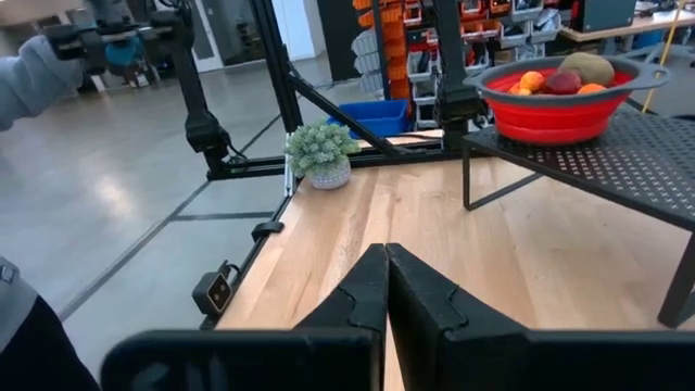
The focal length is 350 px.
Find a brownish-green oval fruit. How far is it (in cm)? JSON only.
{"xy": [594, 70], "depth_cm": 46.8}
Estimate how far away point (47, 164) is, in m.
4.22
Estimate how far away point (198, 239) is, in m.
2.27
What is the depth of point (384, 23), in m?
2.61
